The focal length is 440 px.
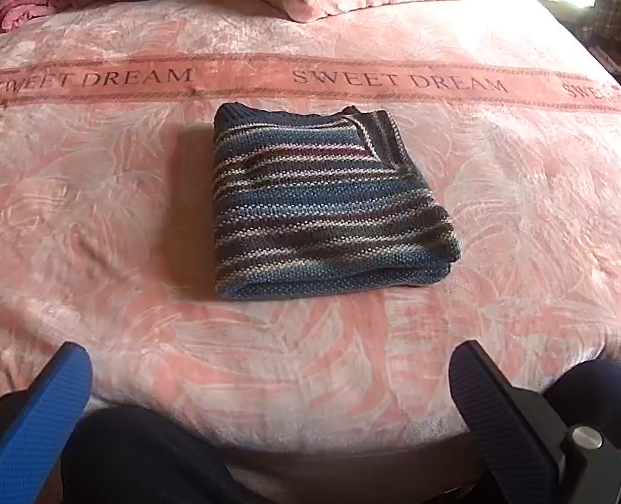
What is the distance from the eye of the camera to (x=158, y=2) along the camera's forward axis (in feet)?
2.784

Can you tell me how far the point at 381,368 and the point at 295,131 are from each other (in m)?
0.292

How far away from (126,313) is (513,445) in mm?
412

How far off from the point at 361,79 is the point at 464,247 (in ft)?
1.183

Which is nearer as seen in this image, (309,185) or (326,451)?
(326,451)

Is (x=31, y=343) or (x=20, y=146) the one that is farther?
(x=20, y=146)

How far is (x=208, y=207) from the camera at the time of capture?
0.519 meters

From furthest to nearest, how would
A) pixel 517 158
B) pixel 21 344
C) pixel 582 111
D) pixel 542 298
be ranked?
pixel 582 111
pixel 517 158
pixel 542 298
pixel 21 344

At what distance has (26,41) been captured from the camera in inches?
29.36

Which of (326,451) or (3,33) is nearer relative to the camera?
(326,451)

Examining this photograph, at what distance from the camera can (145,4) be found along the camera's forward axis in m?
0.845

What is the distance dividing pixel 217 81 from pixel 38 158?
31.4 cm

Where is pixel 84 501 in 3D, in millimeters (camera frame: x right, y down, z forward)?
(-167, 196, 266)

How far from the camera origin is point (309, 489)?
0.477 meters

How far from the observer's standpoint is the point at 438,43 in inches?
32.34

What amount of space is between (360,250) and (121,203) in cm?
29.9

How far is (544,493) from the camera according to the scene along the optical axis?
70 millimetres

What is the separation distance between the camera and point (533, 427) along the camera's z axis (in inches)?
3.32

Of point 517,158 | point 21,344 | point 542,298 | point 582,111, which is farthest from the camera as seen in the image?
point 582,111

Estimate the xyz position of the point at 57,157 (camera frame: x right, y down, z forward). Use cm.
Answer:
(-36.2, -13.4, 54.8)

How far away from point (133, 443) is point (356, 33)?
81.7cm

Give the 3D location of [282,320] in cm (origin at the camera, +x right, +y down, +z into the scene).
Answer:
(-2.8, 7.0, 44.1)

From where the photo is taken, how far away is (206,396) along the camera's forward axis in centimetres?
37.3
